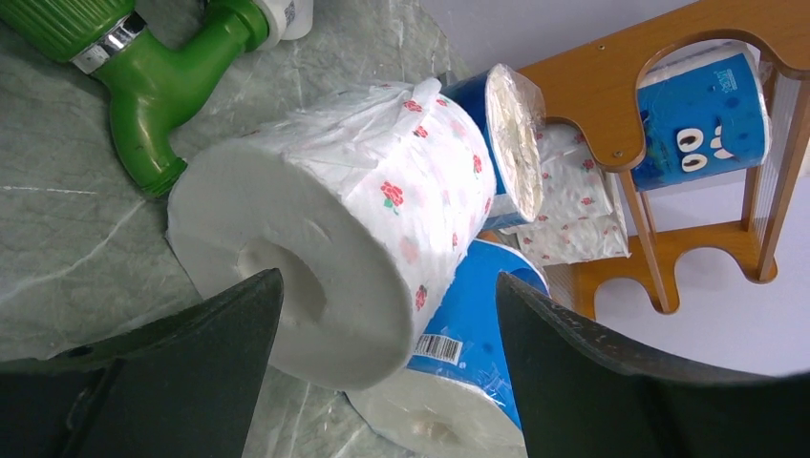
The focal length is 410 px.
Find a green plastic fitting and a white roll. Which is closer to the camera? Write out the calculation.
Green plastic fitting: at (161, 80), depth ≈ 16.0 cm
White roll: at (341, 197), depth ≈ 12.4 cm
Comparison: 12.4 < 16.0
Closer: white roll
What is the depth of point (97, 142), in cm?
16.1
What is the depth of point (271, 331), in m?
0.14
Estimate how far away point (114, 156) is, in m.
0.17
